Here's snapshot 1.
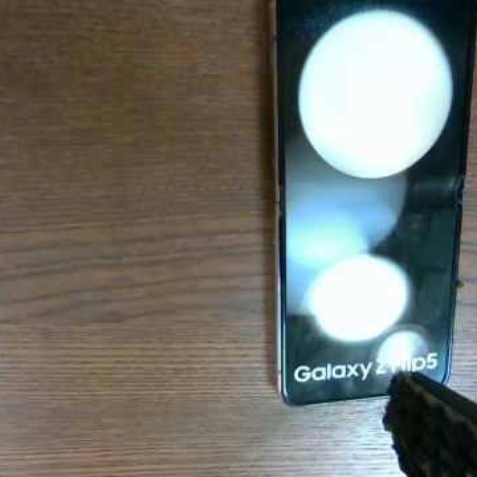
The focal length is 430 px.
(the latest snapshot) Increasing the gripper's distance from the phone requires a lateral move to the left.
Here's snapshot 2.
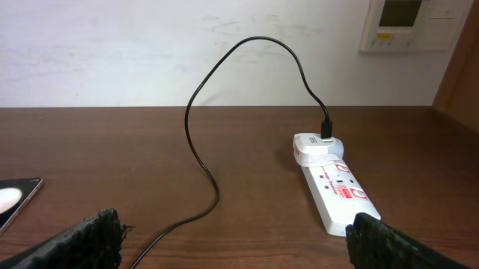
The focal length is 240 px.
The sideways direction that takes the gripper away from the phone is right.
